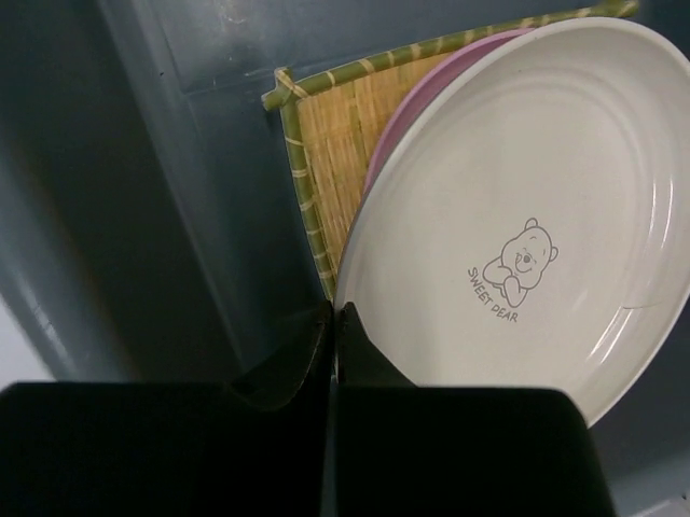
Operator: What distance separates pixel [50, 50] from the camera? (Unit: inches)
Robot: 7 inches
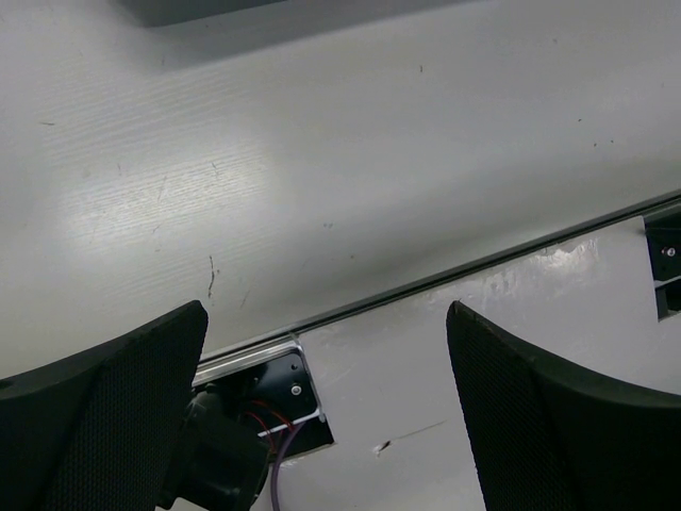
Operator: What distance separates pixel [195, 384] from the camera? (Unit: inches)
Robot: 15 inches
